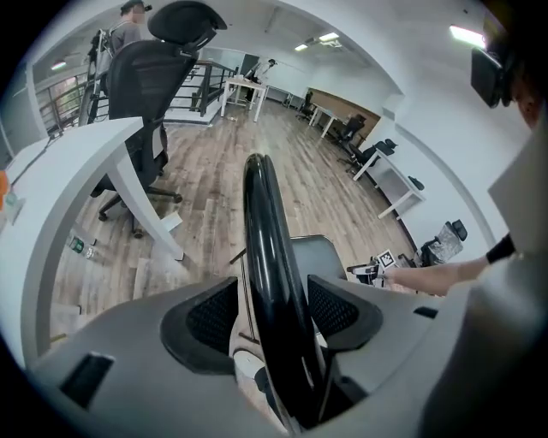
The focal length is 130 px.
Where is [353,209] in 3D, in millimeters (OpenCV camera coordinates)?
(1124, -106, 1628)

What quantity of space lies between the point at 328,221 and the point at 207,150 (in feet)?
5.291

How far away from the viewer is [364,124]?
8.557 feet

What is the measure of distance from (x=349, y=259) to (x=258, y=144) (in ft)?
6.311

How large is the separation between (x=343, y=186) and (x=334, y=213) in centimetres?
79.4

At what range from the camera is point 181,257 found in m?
0.695

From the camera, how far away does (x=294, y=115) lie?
14.020ft

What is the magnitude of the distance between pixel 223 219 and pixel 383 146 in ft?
10.888

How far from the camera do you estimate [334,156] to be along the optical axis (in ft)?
8.877

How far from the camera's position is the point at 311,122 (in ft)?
13.002

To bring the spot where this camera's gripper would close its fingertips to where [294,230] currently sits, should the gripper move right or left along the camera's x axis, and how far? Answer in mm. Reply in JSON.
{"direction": "right", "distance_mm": 186}

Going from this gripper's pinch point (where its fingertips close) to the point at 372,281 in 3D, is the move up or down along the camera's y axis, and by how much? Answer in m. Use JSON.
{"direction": "down", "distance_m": 0.221}

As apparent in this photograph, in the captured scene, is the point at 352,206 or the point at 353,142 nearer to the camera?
the point at 352,206

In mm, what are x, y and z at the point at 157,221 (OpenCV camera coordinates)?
(-471, 22, 430)

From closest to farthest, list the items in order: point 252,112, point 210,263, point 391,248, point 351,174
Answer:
1. point 210,263
2. point 391,248
3. point 351,174
4. point 252,112

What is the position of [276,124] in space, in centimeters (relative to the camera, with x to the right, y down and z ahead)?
(11.1, -224.6, 274.5)

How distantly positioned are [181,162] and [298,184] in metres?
1.330

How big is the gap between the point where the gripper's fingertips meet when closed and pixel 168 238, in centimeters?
65.7

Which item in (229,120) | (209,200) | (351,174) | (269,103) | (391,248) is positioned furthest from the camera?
(269,103)

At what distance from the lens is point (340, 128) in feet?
10.748

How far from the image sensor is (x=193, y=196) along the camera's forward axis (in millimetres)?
966

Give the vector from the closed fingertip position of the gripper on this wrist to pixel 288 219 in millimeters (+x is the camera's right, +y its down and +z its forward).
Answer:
(132, -29, 1038)

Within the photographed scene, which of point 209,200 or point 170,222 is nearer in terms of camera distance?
point 170,222

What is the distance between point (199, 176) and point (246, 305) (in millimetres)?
1144

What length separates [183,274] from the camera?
0.660 metres

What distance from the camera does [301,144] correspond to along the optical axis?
2405mm

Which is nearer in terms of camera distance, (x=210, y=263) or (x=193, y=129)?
(x=210, y=263)
